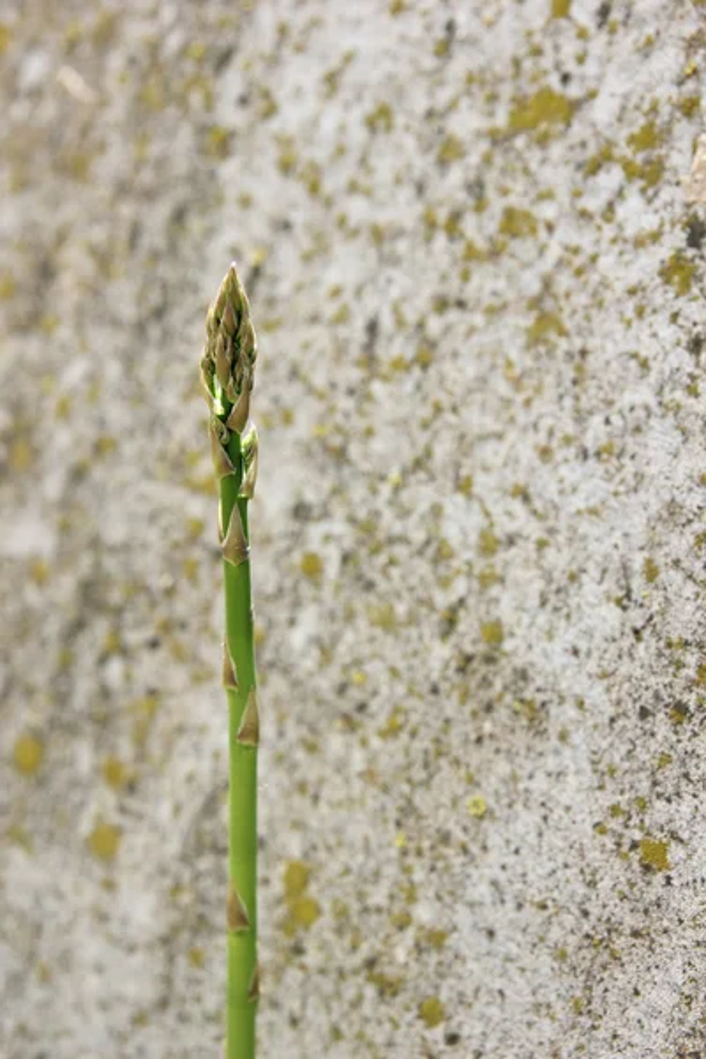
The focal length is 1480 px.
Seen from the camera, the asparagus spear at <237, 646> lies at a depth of 30.3 cm.
